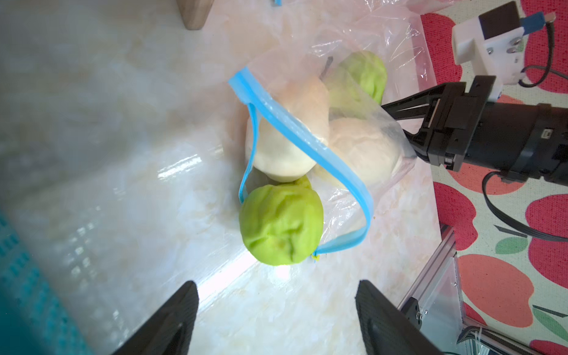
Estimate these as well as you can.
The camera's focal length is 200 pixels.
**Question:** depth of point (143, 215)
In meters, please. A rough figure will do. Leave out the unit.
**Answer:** 0.16

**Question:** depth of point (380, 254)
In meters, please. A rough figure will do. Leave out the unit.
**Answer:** 0.35

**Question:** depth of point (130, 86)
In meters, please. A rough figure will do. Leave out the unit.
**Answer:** 0.15

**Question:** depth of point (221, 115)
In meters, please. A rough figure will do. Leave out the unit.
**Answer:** 0.19

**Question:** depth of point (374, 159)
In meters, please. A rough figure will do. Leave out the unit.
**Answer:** 0.19

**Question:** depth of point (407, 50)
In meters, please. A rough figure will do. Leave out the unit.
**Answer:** 0.36

